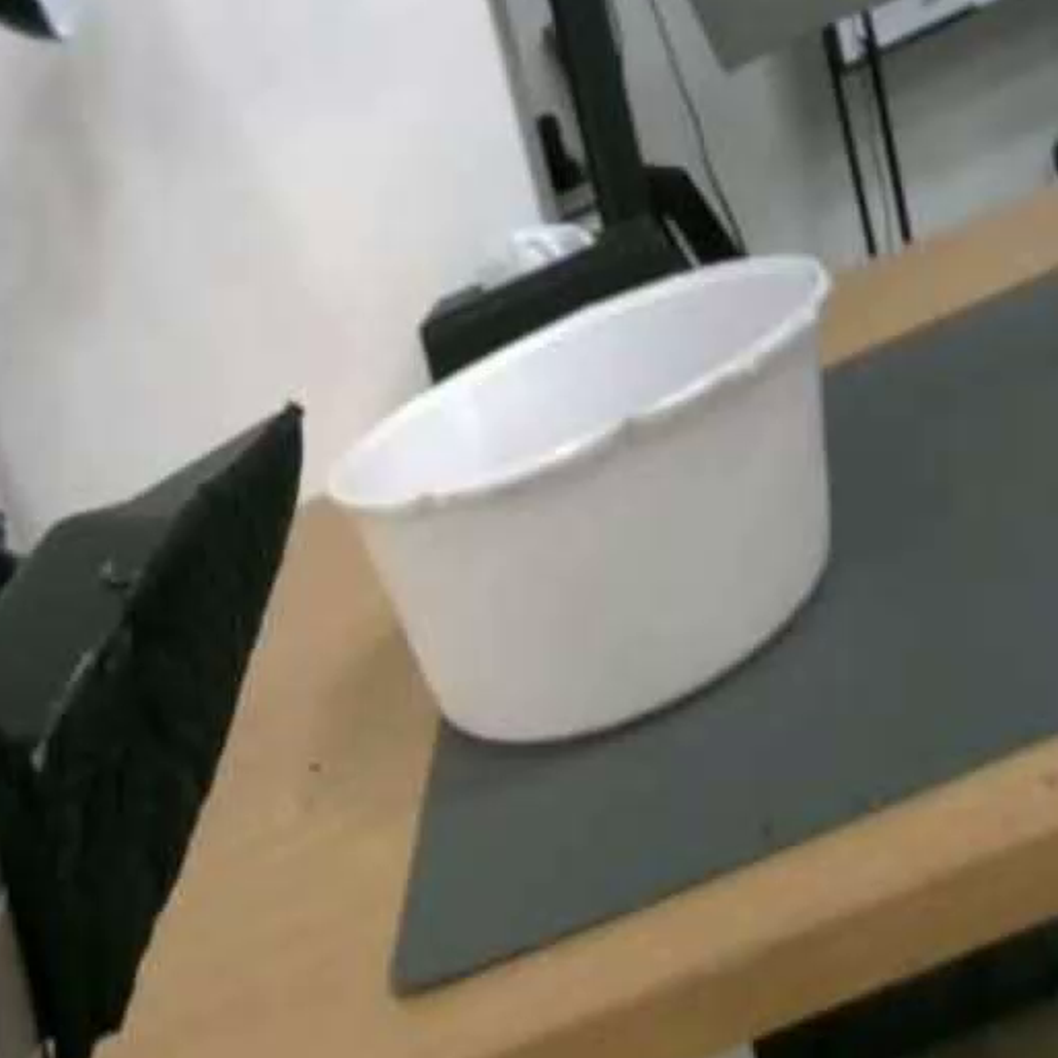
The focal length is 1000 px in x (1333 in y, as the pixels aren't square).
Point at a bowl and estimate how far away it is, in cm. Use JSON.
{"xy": [606, 509], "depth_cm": 35.7}
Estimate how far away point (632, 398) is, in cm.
54.2
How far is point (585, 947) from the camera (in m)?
0.311
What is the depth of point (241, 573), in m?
0.112
